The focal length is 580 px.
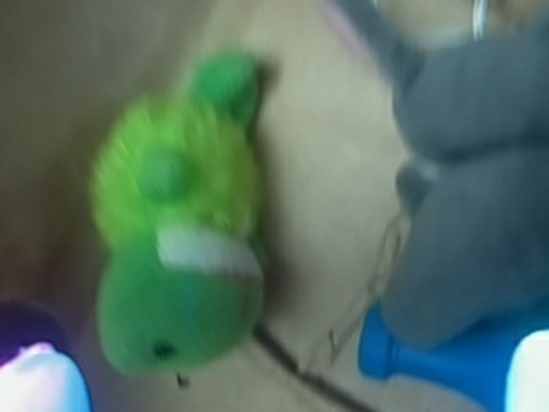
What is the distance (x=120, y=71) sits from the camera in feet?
0.517

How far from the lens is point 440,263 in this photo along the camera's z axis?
114 millimetres

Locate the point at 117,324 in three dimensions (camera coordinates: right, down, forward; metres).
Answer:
(-0.032, 0.024, 0.121)

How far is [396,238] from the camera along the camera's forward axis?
148 millimetres

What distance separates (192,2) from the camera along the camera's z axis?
161 mm

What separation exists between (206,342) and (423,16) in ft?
0.319

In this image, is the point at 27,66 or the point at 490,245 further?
the point at 27,66

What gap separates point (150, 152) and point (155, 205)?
0.038 feet

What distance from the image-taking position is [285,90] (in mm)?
157

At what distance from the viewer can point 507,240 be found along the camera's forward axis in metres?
0.107

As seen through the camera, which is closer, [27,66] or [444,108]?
[444,108]

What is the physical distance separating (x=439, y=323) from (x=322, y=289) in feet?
0.127

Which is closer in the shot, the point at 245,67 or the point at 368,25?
the point at 368,25

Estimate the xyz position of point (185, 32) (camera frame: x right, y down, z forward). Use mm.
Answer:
(-25, -49, 162)

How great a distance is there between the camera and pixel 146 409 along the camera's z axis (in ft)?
0.532

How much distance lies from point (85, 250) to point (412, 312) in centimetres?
9.3

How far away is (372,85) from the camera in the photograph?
152mm

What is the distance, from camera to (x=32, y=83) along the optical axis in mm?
144

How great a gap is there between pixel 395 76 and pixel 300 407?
8.6cm

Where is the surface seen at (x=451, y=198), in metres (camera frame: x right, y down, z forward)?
(0.034, -0.001, 0.113)

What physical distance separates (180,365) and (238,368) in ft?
0.114
